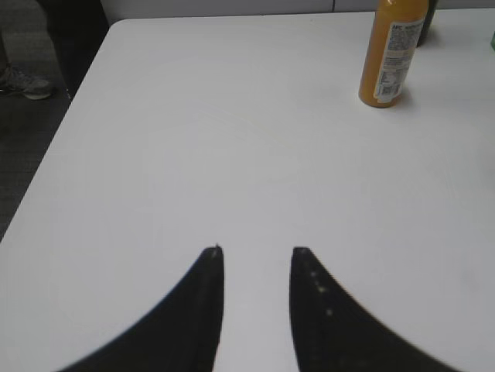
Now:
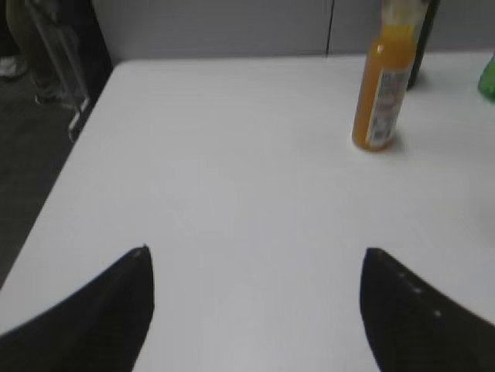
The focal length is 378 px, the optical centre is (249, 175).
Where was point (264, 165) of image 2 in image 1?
[268, 123]
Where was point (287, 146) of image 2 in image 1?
[291, 103]
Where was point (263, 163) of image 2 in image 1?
[266, 120]
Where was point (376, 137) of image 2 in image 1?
[384, 93]
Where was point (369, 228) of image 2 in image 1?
[374, 186]
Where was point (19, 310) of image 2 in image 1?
[22, 264]
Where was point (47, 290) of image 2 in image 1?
[49, 245]
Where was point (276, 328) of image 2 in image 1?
[278, 283]
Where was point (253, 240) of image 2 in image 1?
[255, 198]
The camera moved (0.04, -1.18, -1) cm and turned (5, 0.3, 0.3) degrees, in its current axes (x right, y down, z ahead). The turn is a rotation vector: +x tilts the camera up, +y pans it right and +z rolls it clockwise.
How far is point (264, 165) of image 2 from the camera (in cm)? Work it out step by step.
In image 1: (268, 123)
Lens distortion: small
Without the rotation = (268, 123) rotated by (-5, -0.3, -0.3) degrees = (266, 156)
Shift in y = 156 - 165 = -9 px, too small to triangulate
Depth by eye ~ 53.1 cm
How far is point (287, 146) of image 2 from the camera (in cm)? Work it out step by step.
In image 1: (291, 103)
Lens distortion: small
Without the rotation = (291, 103) rotated by (-5, -0.3, -0.3) degrees = (288, 137)
Shift in y = 137 - 146 = -9 px, too small to triangulate
Depth by eye ~ 55.6 cm
